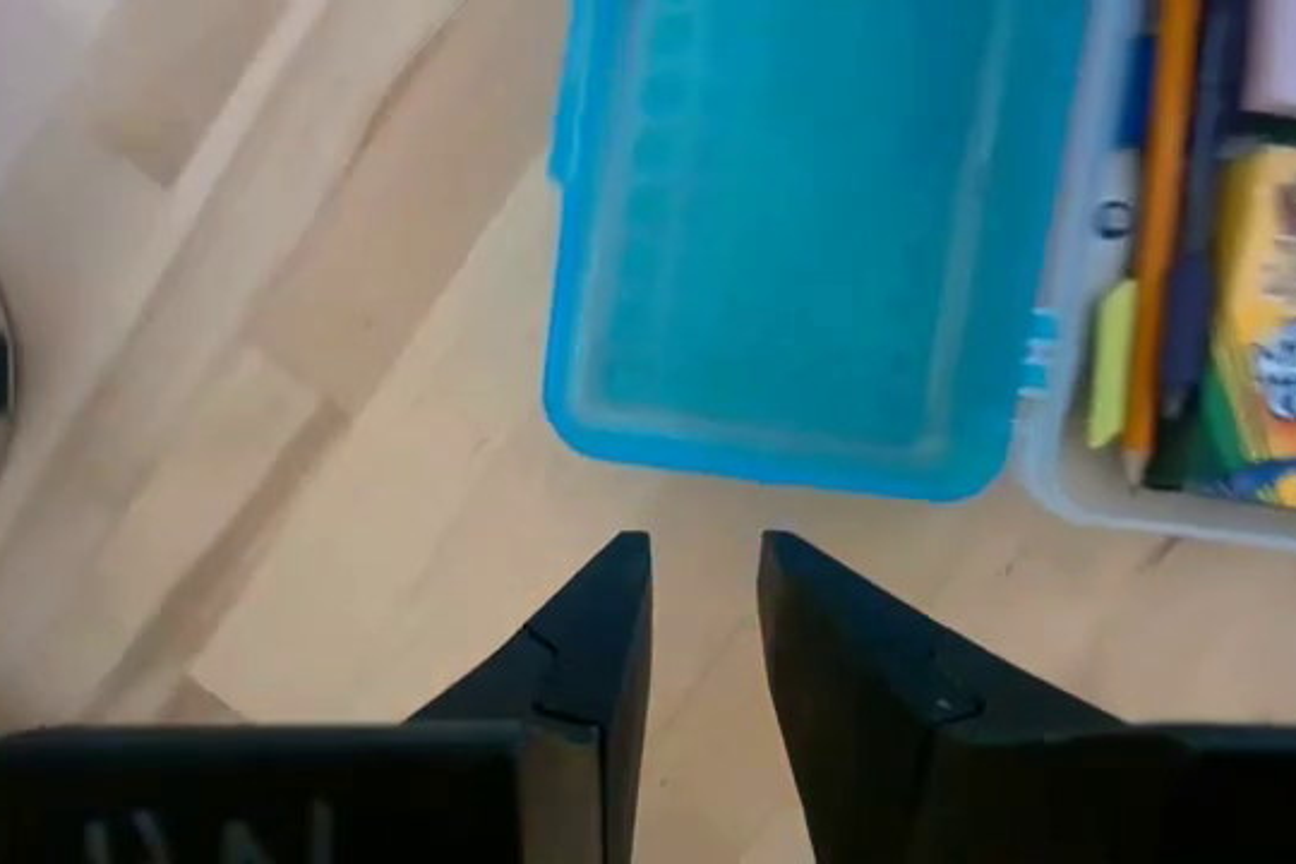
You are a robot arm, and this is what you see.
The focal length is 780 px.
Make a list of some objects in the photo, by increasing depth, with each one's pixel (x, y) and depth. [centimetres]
1. dark blue pen: [1191, 294]; 21.7 cm
2. orange pencil: [1182, 63]; 22.2 cm

